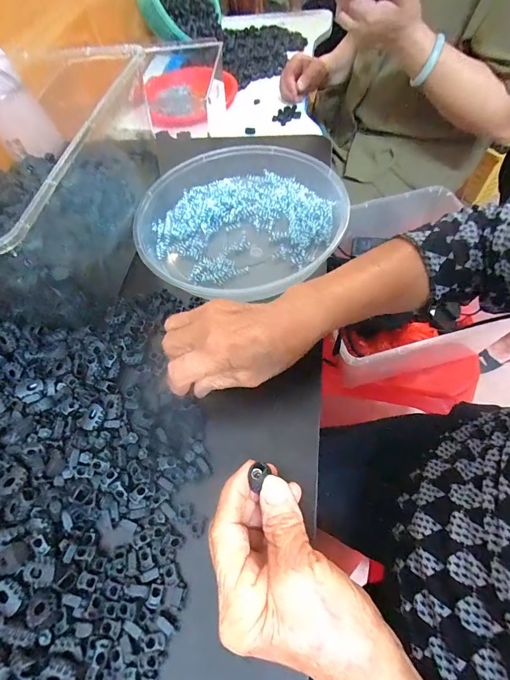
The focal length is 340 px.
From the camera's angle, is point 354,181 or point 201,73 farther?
point 201,73

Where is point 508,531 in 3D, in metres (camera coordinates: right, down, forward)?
(0.164, 0.124, 0.220)

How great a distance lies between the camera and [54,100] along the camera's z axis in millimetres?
623

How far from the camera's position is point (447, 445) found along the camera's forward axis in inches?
13.21

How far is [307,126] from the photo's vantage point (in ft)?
2.312

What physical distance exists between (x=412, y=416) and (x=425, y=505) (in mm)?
188

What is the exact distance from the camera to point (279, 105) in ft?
2.456

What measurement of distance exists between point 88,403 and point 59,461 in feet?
0.160

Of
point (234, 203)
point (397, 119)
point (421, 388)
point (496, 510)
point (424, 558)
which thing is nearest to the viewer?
point (496, 510)

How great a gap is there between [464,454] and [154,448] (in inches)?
10.68

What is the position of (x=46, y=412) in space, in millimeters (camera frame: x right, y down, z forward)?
(-174, 60, 284)

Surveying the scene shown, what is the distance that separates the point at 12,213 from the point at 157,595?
1.064ft

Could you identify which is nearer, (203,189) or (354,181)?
(203,189)

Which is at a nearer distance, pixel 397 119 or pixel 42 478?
pixel 42 478

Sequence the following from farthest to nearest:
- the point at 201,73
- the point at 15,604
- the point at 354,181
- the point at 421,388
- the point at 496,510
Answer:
the point at 201,73 → the point at 354,181 → the point at 421,388 → the point at 496,510 → the point at 15,604

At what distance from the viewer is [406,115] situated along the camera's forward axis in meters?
0.639

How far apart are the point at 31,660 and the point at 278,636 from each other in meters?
0.164

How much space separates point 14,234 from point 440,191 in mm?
670

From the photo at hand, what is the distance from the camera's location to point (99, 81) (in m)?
0.615

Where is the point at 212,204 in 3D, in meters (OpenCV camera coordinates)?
(-0.053, -0.168, 0.421)

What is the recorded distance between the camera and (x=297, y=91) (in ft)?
2.334

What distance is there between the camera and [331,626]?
0.160 meters

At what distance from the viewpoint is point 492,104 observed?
0.566 metres
